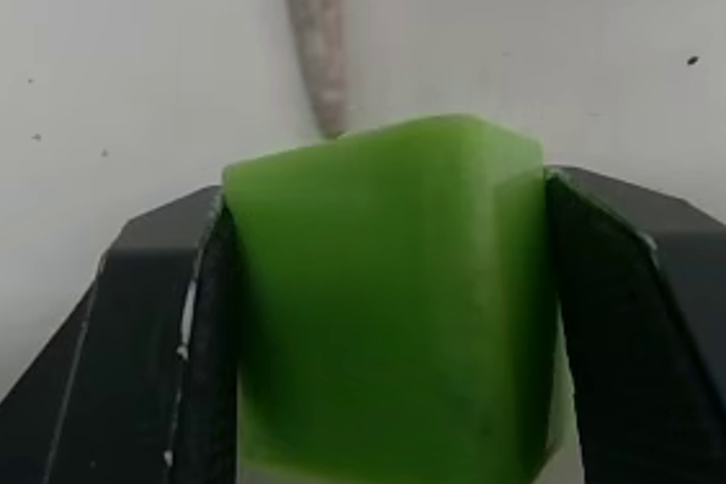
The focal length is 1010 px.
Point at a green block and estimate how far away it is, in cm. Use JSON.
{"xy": [402, 320], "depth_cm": 8.2}
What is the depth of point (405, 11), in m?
0.108
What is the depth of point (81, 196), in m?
0.105
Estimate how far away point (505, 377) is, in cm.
8.0
